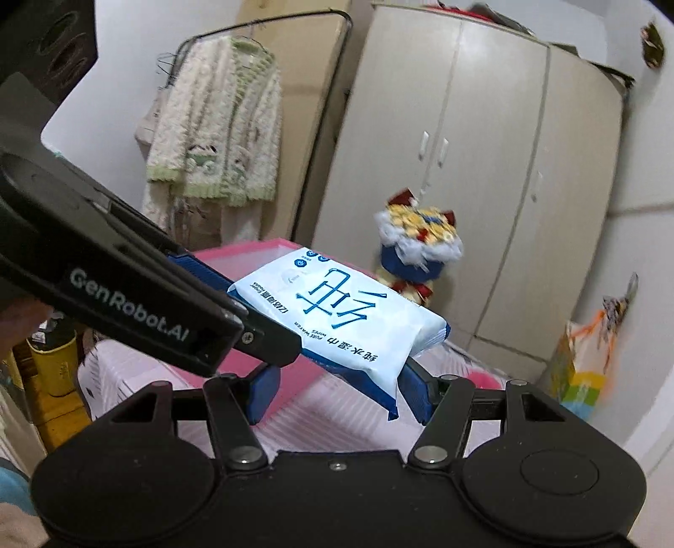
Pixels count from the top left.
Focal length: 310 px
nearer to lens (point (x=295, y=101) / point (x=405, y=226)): point (x=405, y=226)
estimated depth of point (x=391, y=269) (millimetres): 910
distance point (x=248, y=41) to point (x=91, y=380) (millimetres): 1223
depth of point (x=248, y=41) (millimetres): 880
